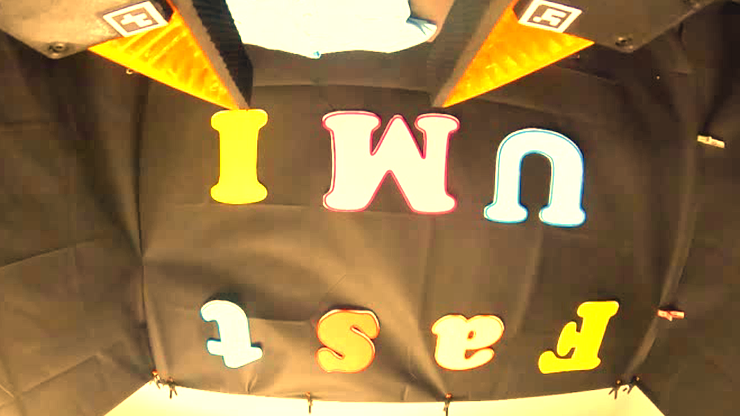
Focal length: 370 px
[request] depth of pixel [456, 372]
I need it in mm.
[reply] 1111
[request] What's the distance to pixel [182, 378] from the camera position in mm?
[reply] 1044
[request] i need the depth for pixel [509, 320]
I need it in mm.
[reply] 1058
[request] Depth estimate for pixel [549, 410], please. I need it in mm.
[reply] 1647
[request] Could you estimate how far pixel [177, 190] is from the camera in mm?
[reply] 941
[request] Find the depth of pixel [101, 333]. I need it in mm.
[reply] 772
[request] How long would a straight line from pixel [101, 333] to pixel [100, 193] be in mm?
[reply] 455
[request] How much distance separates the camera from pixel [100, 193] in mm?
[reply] 785
